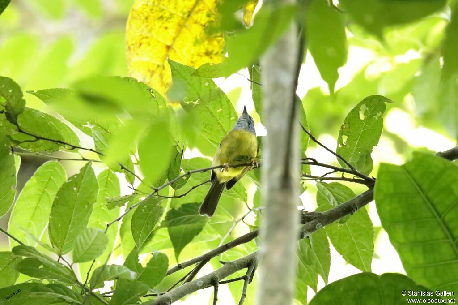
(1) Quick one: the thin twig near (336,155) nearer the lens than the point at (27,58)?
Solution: Yes
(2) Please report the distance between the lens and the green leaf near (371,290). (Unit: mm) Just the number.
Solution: 649
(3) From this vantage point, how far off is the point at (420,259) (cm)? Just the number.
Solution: 63.8
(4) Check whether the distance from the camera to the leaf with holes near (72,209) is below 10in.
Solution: No
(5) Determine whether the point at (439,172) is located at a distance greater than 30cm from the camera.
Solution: Yes
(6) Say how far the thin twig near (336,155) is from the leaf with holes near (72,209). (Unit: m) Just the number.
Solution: 0.284
